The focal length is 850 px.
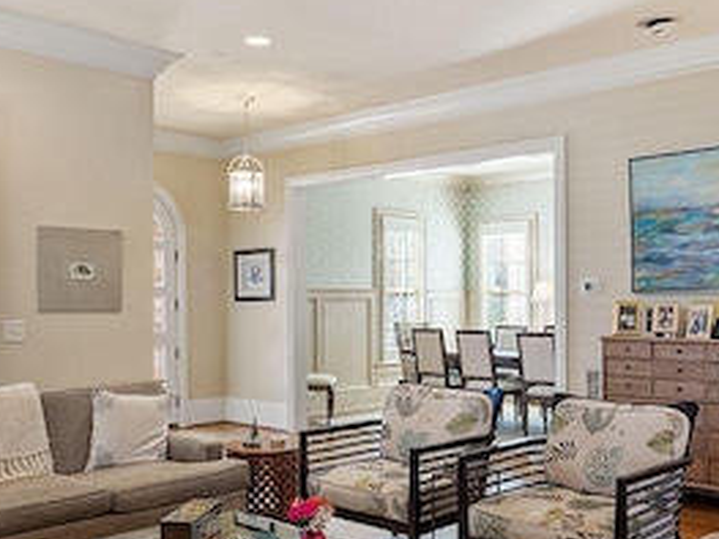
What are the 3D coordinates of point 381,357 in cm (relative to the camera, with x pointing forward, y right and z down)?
(947, 25, 99)

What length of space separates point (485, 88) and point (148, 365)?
125 inches

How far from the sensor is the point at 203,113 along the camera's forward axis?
7513 mm

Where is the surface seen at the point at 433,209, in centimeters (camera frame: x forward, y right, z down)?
(1033, 89, -70)

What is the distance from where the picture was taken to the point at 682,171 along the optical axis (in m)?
5.46

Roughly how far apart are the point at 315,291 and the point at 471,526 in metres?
5.47

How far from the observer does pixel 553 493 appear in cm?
353

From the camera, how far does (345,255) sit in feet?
30.0

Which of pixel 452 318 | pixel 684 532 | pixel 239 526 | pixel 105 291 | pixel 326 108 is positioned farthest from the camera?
pixel 452 318

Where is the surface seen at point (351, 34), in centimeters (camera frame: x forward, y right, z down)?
(526, -5, -140)

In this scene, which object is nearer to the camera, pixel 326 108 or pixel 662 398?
pixel 662 398

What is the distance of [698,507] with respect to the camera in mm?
5069

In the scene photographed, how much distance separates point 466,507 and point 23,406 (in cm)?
217

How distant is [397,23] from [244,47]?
3.58ft

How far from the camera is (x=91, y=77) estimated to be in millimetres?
5424

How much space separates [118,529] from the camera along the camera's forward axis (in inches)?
147

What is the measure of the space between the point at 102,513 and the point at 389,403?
1532 mm

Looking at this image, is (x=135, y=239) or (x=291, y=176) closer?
(x=135, y=239)

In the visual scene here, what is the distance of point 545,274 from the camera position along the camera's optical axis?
1005cm

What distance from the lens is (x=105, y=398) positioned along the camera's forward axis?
14.1ft

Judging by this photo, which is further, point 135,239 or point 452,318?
point 452,318

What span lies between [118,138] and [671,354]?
369 cm

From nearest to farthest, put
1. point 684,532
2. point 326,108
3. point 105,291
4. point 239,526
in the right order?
point 239,526
point 684,532
point 105,291
point 326,108
